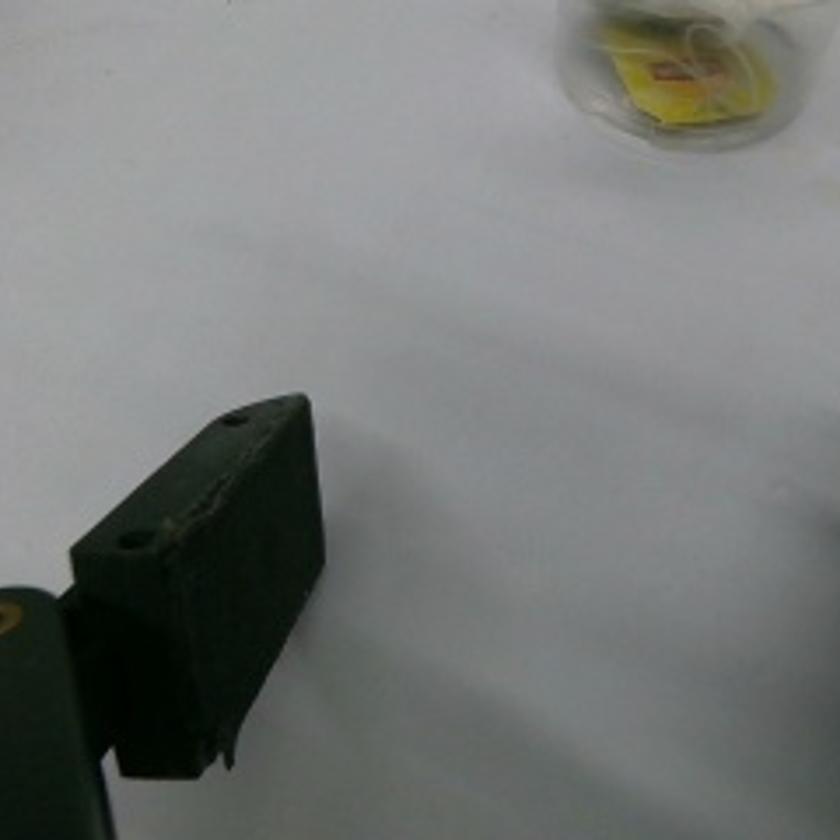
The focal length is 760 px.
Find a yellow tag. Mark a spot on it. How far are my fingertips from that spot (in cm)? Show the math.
Where the fingertips would meet: pixel (597, 464), depth ≈ 11.2 cm
Yellow tag: pixel (694, 78), depth ≈ 14.7 cm
Ahead = object depth − fingertip depth = 14.7 − 11.2 = 3.5 cm
Right of the fingertips ≈ 2.2 cm
Down from the fingertips ≈ -7.2 cm
Total distance = √(ahead² + right² + down²) = √(3.5² + 2.2² + (-7.2)²) = 8.3 cm
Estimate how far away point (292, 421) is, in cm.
8.1
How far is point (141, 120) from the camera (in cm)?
14.0
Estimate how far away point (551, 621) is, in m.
0.099
